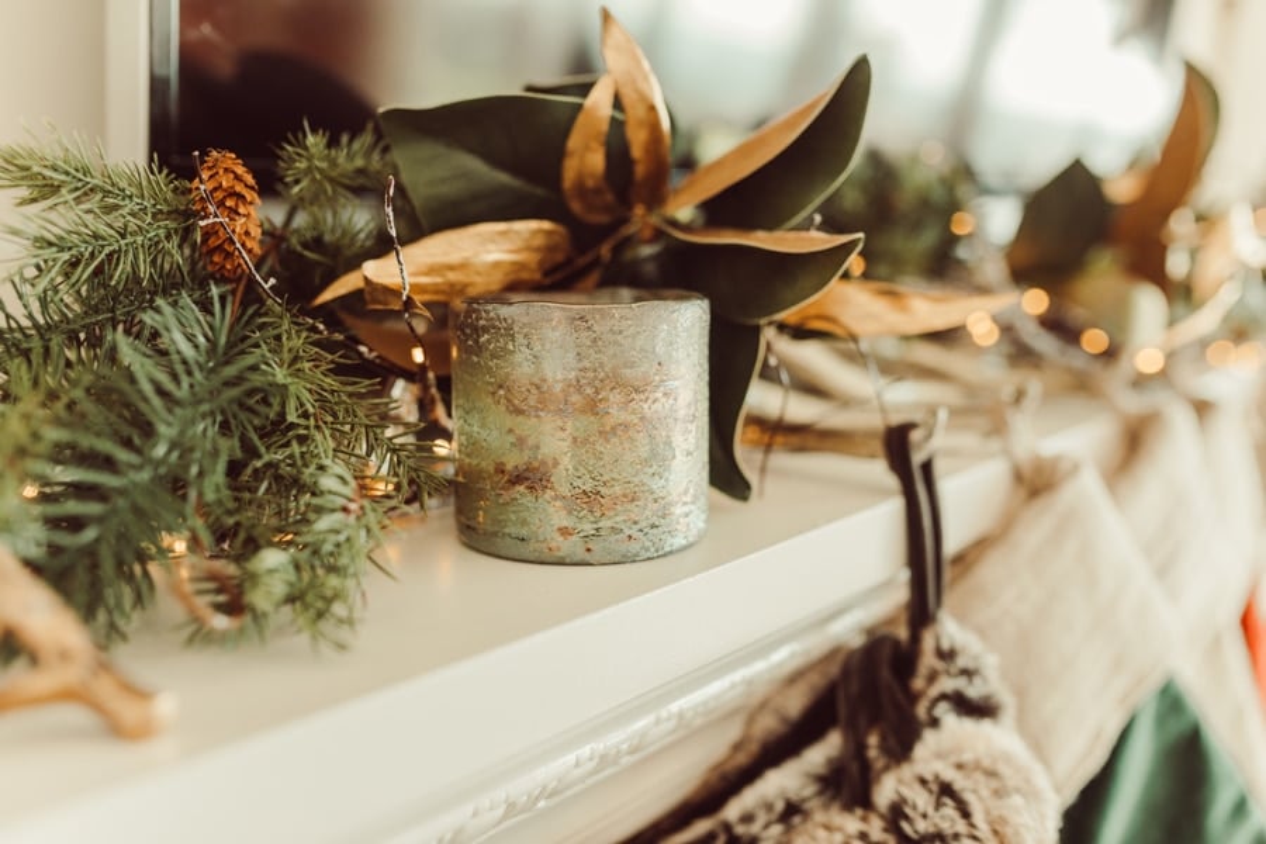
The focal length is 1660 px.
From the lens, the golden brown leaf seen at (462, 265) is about 614 mm away.
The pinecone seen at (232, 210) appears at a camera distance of 554 mm.
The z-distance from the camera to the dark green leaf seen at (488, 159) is 640 mm.
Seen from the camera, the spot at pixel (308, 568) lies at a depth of 499 mm.
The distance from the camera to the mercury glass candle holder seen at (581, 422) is 570 mm.
